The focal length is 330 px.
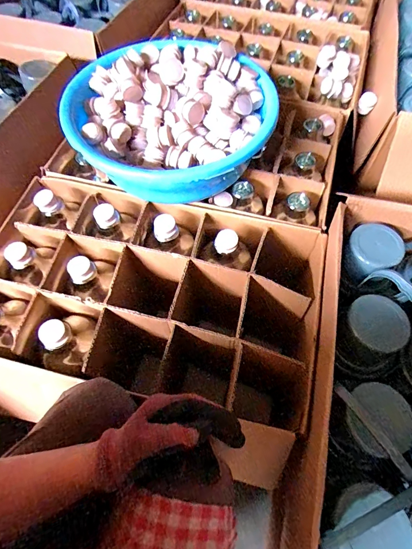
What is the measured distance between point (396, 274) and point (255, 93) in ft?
1.357

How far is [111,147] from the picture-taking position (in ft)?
1.890

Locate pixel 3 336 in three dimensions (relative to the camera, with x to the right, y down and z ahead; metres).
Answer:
(-0.336, 0.102, 0.573)

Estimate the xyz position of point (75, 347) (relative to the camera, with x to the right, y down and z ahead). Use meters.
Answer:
(-0.211, 0.119, 0.553)

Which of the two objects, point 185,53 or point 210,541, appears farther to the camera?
point 185,53

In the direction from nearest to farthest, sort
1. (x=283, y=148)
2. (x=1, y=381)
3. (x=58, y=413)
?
(x=58, y=413), (x=1, y=381), (x=283, y=148)

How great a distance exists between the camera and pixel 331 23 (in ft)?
3.091

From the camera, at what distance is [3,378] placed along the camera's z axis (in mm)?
542

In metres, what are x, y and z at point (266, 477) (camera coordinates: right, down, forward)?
(0.097, 0.319, 0.523)

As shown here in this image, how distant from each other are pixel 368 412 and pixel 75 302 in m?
0.479

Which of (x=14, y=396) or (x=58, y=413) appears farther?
(x=14, y=396)

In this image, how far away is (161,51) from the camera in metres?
0.637

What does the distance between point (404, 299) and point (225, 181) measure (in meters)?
0.366

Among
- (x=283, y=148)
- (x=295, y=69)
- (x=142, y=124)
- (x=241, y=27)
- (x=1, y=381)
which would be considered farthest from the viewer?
(x=241, y=27)

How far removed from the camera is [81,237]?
61.8 cm

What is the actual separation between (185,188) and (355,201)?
0.987 ft

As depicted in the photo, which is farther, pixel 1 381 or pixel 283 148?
pixel 283 148

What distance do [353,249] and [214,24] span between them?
88.5 cm

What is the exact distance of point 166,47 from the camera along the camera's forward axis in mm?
638

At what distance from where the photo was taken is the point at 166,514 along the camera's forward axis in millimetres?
329

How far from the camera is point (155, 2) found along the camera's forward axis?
101.8 cm

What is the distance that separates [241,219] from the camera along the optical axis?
2.068ft

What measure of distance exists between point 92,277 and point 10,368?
0.182 metres
